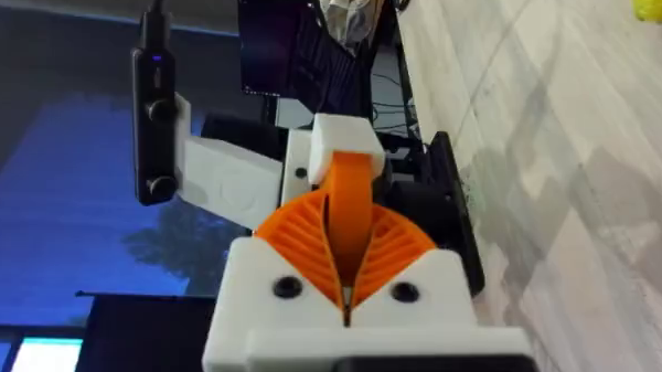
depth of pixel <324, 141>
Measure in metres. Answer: 0.20 m.
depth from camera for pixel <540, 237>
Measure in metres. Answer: 0.31 m.
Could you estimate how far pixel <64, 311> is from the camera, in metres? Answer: 2.02 m.
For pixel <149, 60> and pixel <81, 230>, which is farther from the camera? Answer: Pixel <81, 230>.
